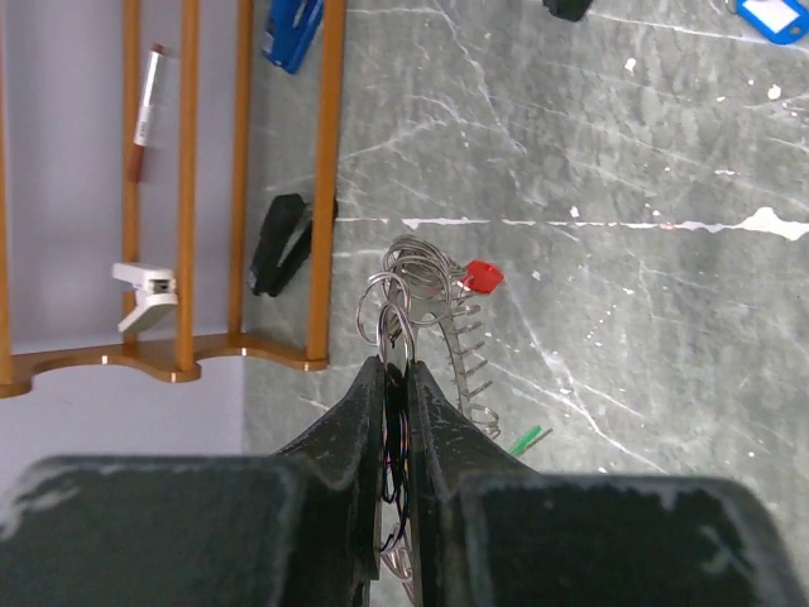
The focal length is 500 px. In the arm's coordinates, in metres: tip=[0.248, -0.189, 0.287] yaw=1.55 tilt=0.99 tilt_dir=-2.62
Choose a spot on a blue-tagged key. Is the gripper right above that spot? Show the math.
Blue-tagged key: at (781, 24)
Where the gripper would land: (645, 311)
Offset right in the picture ≈ 0.073 m
Offset up in the picture ≈ 0.181 m
Picture right, in the arm's axes = (cos(yaw), sin(yaw)) = (cos(1.55), sin(1.55)) = (0.021, 1.000)
Picture up, in the arm's axes = (-sin(yaw), cos(yaw)) = (-1.000, 0.021)
Move = offset right × picture right + offset up × picture up = 0.073 × (0.021, 1.000) + 0.181 × (-1.000, 0.021) = (-0.179, 0.077) m
New position = tip + move = (0.248, -0.189) + (-0.179, 0.077) = (0.069, -0.112) m
Length of the move = √((-0.179)² + 0.077²) = 0.195 m
Lined up (within 0.02 m)? 0.195 ≥ 0.02, so no
